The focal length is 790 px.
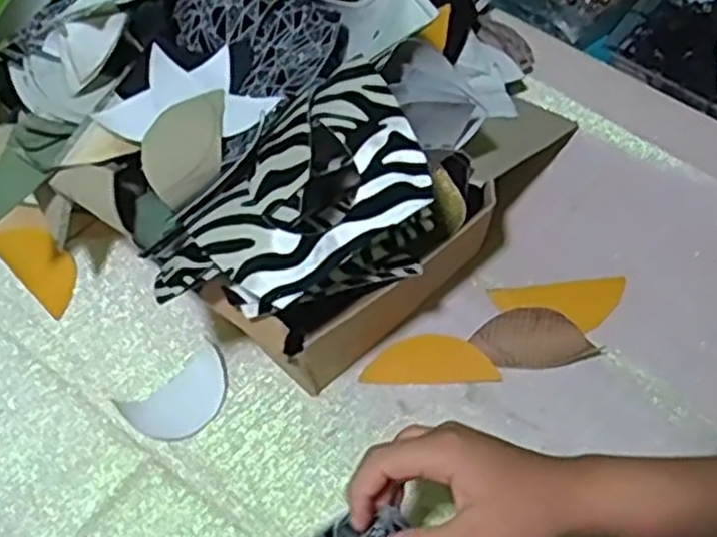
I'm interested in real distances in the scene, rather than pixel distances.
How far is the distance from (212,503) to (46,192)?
0.826ft

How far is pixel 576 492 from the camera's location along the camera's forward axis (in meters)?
0.404

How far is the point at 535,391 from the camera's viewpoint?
0.594 meters

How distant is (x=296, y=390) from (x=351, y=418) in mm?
48

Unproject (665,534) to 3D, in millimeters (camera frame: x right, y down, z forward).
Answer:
(154, 134, 397)

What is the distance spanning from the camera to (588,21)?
87.1cm

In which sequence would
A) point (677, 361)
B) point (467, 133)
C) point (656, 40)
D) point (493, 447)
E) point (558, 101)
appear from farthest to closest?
point (656, 40) → point (558, 101) → point (677, 361) → point (467, 133) → point (493, 447)

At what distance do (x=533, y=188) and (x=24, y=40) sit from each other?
418 mm

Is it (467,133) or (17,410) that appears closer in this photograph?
(467,133)

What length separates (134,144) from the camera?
0.545 m

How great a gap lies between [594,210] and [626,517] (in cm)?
31.1

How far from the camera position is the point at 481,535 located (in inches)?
15.18

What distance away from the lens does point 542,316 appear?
610 mm

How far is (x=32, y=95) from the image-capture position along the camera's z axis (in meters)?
0.568

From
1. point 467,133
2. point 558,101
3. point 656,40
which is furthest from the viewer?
point 656,40

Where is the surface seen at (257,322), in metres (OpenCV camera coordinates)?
(-0.064, 0.034, 0.503)

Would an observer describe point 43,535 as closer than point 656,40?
Yes

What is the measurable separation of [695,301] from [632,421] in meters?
0.119

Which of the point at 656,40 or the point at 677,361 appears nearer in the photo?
the point at 677,361

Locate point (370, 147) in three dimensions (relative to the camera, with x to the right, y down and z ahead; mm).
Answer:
(7, -70, 460)

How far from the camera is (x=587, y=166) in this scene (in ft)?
2.168

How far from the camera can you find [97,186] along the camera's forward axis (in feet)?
1.769

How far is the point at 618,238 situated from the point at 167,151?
1.183 ft
